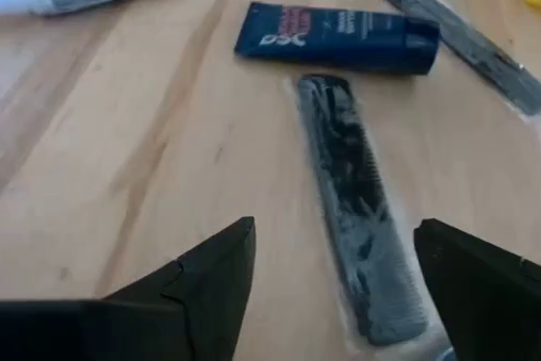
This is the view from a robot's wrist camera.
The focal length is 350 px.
- Assuming identical actual sizes, which would cover more pixels: the grey sachet at (470, 47) or the black wrapped comb-like strip?
- the black wrapped comb-like strip
- In image terms, which way, left or right, should the gripper shift to go from the dark blue tube over to the grey sachet at (470, 47)?
- right
- Using a heat-style depth colormap where near is light and far is dark, would the grey sachet at (470, 47) or the black wrapped comb-like strip be the lighter patch? Answer the black wrapped comb-like strip or the grey sachet at (470, 47).
- the black wrapped comb-like strip
- Scanning the image column by column from left to right, which do you reach first, the grey sachet at (470, 47) or the dark blue tube?
- the dark blue tube
